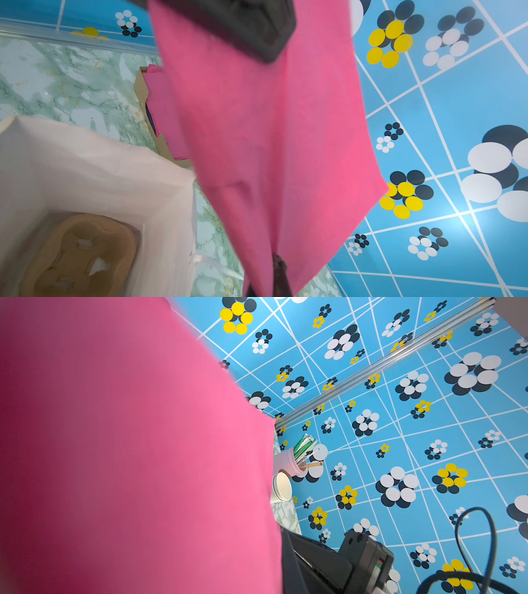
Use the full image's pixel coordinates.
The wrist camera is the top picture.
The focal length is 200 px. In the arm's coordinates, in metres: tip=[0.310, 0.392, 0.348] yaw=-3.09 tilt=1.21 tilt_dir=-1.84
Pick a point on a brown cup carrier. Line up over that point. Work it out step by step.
Brown cup carrier: at (77, 267)
Spot straight below the gripper: (126, 294)
Gap right in the image ≈ -0.067 m
Gap up in the image ≈ 0.028 m
Image right, in the arm's axes = (cos(yaw), sin(yaw)) = (cos(-3.09), sin(-3.09)) = (-0.999, -0.052)
Image up, in the arm's axes = (-sin(yaw), cos(yaw)) = (0.052, -0.999)
Move = gap right × image right + gap up × image up = -0.067 × (-0.999, -0.052) + 0.028 × (0.052, -0.999) = (0.068, -0.024) m
New position = tip + move = (0.310, 0.392) + (0.068, -0.024) = (0.378, 0.368) m
Distance to move = √(0.068² + (-0.024)²) = 0.072 m
Lined up before moving (within 0.02 m)? 0.072 ≥ 0.02, so no
